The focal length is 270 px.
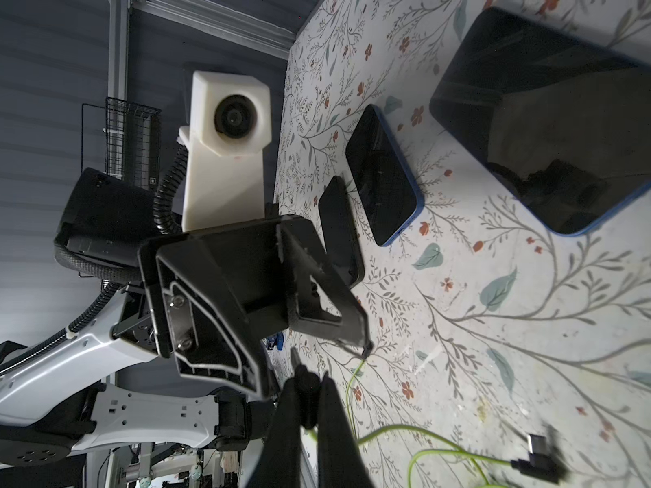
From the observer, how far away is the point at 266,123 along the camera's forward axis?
128 mm

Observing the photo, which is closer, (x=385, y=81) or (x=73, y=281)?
(x=385, y=81)

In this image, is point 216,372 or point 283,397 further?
point 216,372

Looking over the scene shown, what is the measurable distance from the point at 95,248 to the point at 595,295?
0.281m

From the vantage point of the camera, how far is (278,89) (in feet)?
2.399

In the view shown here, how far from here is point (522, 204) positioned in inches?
6.60

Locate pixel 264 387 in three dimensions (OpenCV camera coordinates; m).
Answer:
(-0.025, 0.053, 0.109)

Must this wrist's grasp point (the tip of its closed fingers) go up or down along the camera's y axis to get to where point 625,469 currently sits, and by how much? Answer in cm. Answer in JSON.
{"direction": "down", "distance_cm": 4.4}

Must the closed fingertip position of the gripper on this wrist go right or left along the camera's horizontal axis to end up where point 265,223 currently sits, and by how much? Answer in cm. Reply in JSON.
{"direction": "left", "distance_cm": 3.1}

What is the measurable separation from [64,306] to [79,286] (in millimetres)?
52

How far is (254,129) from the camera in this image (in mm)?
127

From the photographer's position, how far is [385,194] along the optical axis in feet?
0.925

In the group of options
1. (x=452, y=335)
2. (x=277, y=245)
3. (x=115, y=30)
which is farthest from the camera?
(x=115, y=30)

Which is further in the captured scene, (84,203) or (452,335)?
(452,335)

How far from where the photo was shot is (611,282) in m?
0.136

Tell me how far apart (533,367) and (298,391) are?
0.152 metres

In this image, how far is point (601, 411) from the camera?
13.7cm

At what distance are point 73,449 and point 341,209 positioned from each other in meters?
0.444

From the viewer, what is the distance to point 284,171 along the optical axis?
2.098 ft

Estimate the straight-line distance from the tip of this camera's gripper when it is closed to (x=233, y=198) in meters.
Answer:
0.100

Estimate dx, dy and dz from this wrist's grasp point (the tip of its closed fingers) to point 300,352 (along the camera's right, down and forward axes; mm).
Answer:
(-42, 131, 394)

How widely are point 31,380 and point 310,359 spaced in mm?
330

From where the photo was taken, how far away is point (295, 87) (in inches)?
23.65

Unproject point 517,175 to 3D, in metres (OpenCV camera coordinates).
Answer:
(0.115, -0.039, 0.169)

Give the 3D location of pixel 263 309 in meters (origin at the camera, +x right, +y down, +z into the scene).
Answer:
(-0.037, 0.036, 0.160)

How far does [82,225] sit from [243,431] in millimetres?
453

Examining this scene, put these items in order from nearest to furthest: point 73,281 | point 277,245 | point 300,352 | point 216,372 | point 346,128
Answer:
point 216,372, point 277,245, point 346,128, point 300,352, point 73,281
